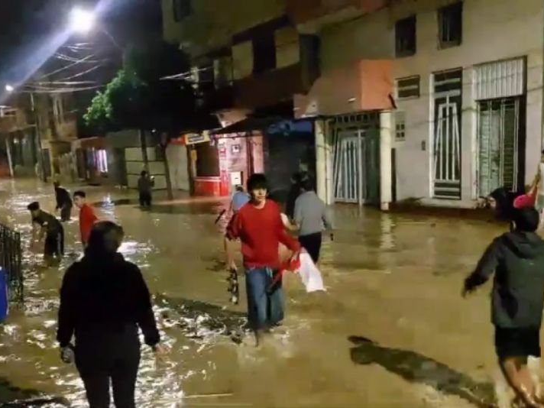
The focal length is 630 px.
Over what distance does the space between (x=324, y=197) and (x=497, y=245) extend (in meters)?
16.5

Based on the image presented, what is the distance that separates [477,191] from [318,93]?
610 cm

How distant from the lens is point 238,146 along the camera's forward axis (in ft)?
84.5

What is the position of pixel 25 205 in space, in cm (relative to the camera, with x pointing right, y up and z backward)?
(-1004, -8, -2522)

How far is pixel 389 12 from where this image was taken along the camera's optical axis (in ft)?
58.6

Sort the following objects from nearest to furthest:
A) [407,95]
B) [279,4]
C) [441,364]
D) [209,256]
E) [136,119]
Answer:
[441,364], [209,256], [407,95], [279,4], [136,119]

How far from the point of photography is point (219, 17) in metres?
26.3

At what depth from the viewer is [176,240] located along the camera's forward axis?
14.5 meters

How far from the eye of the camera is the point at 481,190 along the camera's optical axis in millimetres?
15771

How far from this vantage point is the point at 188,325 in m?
7.48

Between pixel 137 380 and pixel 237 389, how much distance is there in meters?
0.98

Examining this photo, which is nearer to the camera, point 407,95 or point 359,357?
point 359,357

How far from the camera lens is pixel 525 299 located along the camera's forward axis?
4310mm

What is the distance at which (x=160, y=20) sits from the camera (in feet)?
108

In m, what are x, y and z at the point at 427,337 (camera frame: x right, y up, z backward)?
(1.64, -1.41, -6.69)

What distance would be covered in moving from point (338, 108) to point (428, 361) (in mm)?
13299

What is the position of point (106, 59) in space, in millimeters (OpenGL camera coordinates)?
(-9598, 8358, -36068)

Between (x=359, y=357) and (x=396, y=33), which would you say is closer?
(x=359, y=357)

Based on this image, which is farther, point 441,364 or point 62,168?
point 62,168

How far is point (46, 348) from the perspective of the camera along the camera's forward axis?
22.4ft

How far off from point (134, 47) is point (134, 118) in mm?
3174

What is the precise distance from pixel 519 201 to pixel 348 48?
1571 cm

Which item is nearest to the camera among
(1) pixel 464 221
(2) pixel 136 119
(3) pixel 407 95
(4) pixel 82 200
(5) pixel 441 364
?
(5) pixel 441 364
